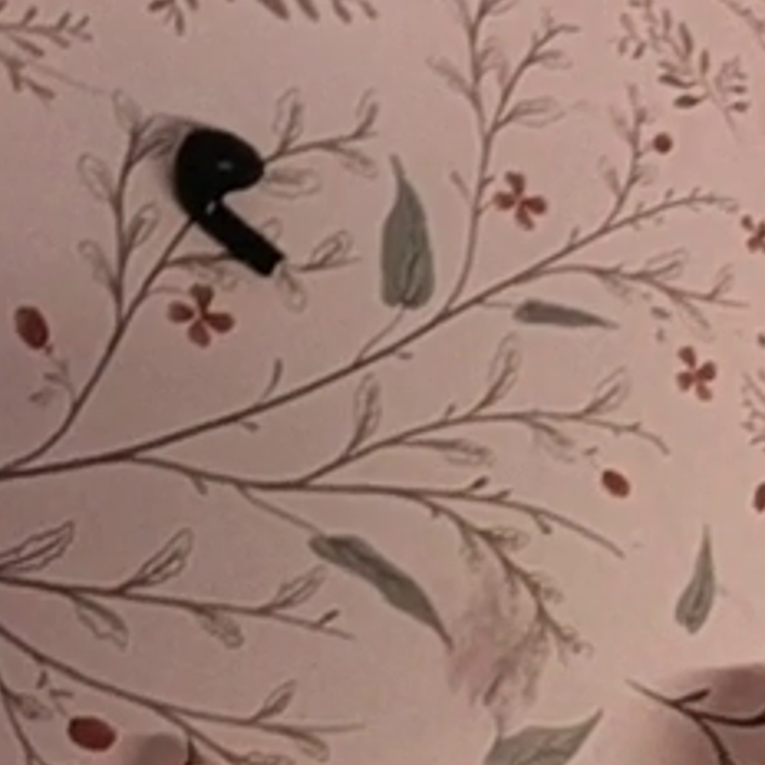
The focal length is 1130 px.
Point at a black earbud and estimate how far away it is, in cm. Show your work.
Pixel: (215, 163)
Edges: (208, 130), (236, 259)
Size in the image = √((236 − 208)² + (259 − 130)²) = 132 px
Actual size ≈ 2.5 cm
Distance = focal length × actual size ÷ size in the image = 1130 × 2.5 ÷ 132 = 21.4 cm
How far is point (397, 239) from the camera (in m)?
0.239
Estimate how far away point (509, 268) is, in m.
0.252
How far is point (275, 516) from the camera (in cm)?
20.7
